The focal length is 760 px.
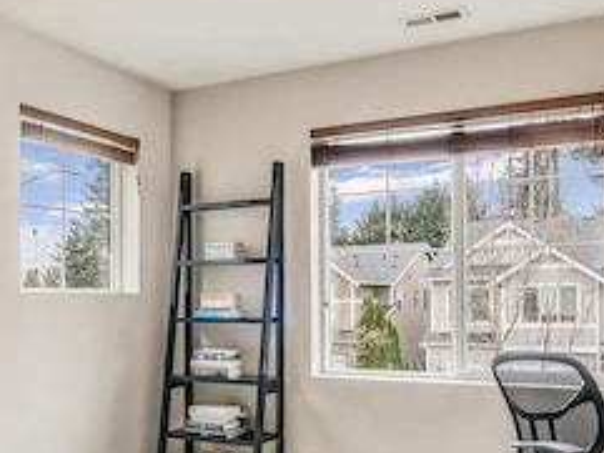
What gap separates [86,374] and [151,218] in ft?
3.22

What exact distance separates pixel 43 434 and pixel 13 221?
1.01 meters

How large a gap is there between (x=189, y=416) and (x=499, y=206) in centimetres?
196

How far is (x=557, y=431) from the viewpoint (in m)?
2.65

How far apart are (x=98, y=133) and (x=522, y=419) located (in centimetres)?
250

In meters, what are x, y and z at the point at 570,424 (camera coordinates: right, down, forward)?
(0.92, 0.69, 2.64)

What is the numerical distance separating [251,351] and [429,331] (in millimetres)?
1005

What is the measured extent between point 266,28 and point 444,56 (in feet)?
2.95

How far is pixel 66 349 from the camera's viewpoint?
3.64m

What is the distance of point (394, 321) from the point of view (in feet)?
13.0

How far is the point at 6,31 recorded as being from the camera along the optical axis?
343cm

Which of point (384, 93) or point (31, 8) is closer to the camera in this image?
point (31, 8)

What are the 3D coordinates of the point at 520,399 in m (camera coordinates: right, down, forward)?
(0.77, 0.62, 2.72)

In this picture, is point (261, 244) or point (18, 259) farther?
point (261, 244)

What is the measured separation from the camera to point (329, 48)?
3.90 meters

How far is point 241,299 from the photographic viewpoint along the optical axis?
424 centimetres

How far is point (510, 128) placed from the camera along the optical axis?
3705 millimetres

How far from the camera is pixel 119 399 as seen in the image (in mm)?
3953

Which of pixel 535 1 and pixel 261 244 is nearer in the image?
pixel 535 1

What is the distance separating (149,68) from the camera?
413cm

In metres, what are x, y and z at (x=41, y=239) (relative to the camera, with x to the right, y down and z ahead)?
(-1.28, 0.07, 3.65)
